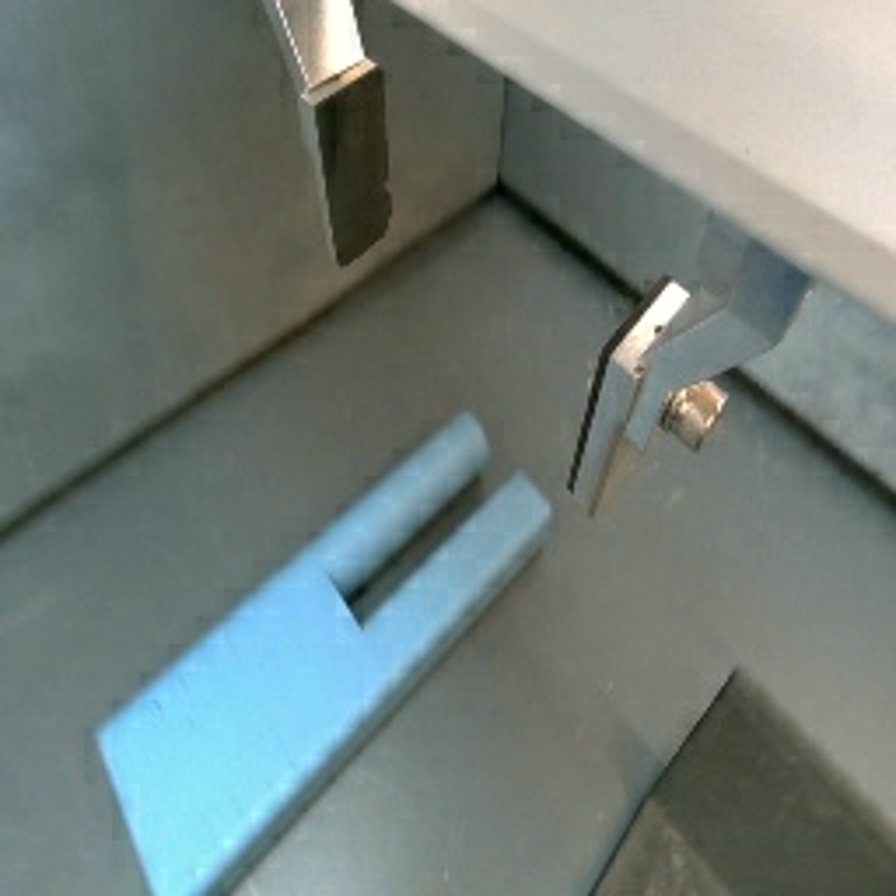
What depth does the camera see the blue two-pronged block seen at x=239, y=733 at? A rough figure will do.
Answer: 16 centimeters.
